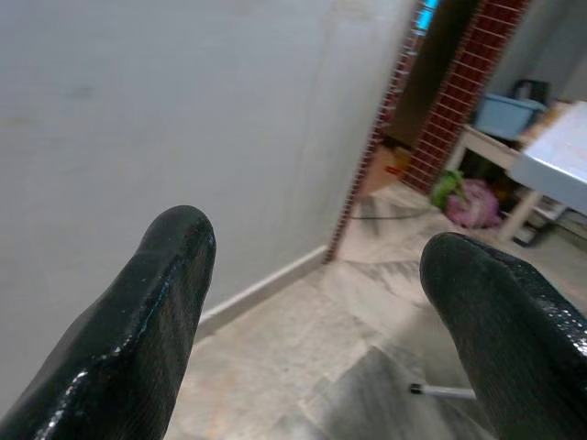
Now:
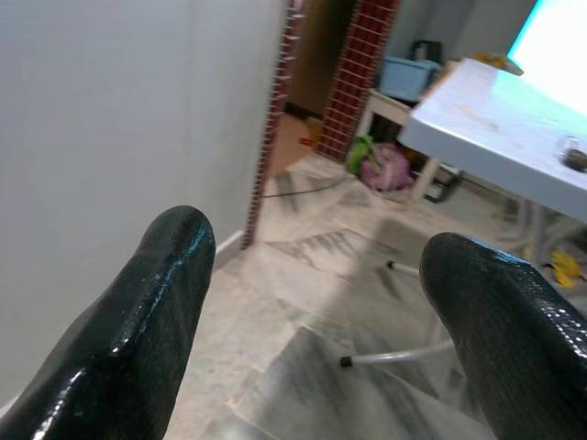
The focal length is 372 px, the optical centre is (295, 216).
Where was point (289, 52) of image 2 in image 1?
[397, 85]
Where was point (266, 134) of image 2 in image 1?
[364, 158]
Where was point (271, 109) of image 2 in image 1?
[373, 136]
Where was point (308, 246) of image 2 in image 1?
[386, 270]
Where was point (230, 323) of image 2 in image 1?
[307, 329]
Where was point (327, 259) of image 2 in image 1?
[404, 287]
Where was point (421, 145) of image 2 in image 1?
[532, 181]
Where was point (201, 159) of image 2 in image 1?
[305, 173]
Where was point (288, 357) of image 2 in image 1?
[358, 373]
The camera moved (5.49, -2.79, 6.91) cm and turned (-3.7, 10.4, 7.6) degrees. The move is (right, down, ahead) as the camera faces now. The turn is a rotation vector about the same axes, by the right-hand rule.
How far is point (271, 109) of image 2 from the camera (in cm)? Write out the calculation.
In image 1: (373, 136)
Lens distortion: small
Without the rotation = (373, 136) rotated by (3.7, -10.4, -7.6) degrees = (292, 107)
Parallax in x = 292 - 271 = 21 px
Pixels from centre = 292 - 295 = -3 px
Depth = (focal length × move right - pixels from centre × move ahead) / parallax = (372 × 5.49 - (-3) × 6.91) / 21 = (2042.28 - (-20.73)) / 21 = 2063.01 / 21 = 98.2 cm
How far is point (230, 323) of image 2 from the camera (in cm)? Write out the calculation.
In image 1: (307, 329)
Lens distortion: small
Without the rotation = (307, 329) rotated by (3.7, -10.4, -7.6) degrees = (253, 306)
Parallax in x = 253 - 230 = 23 px
Pixels from centre = 253 - 295 = -42 px
Depth = (focal length × move right - pixels from centre × move ahead) / parallax = (372 × 5.49 - (-42) × 6.91) / 23 = (2042.28 - (-290.22)) / 23 = 2332.5 / 23 = 101.4 cm
